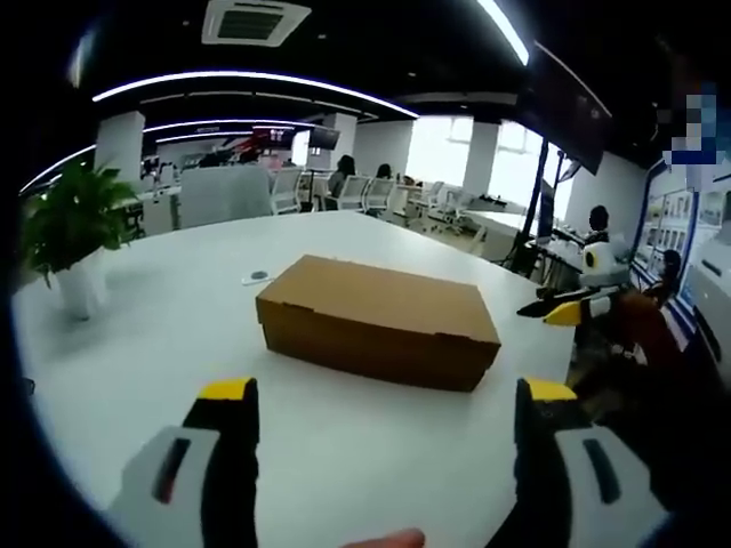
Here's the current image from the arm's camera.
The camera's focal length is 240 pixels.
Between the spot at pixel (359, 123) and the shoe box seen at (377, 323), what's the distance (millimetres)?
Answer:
Approx. 6864 mm
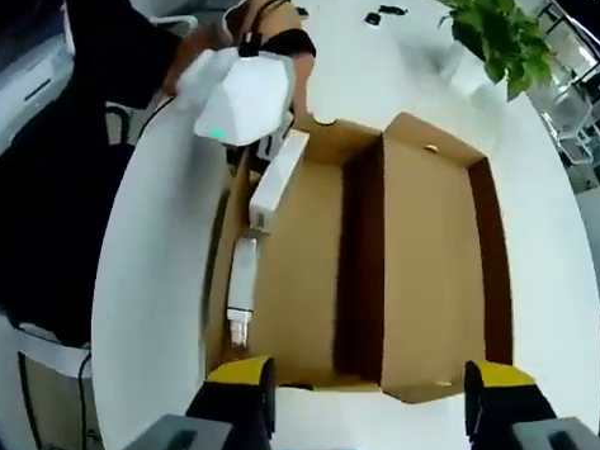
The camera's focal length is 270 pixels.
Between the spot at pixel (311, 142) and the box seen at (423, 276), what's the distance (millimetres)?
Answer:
Approx. 223 mm
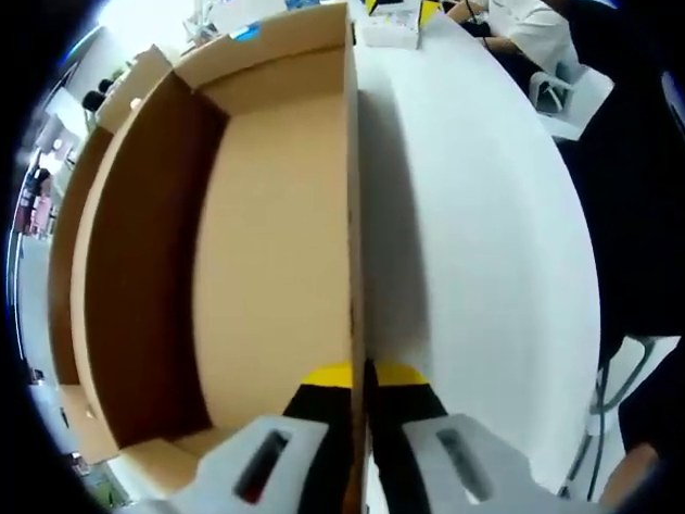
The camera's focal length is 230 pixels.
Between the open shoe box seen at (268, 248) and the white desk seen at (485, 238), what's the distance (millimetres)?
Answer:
Approx. 141 mm
